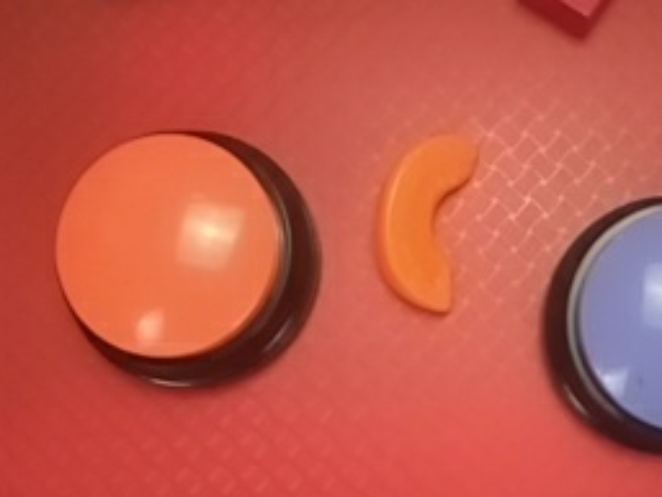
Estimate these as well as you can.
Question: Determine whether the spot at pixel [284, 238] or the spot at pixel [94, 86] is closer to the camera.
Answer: The spot at pixel [284, 238].

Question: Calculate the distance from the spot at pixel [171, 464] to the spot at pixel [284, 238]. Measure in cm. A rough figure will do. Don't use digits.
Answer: Nine centimetres.

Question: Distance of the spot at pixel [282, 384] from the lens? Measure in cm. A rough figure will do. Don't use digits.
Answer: Twenty-nine centimetres.

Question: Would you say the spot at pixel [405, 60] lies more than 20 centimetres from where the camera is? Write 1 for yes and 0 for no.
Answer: 1

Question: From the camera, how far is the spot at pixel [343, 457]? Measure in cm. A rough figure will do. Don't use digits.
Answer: Twenty-nine centimetres.

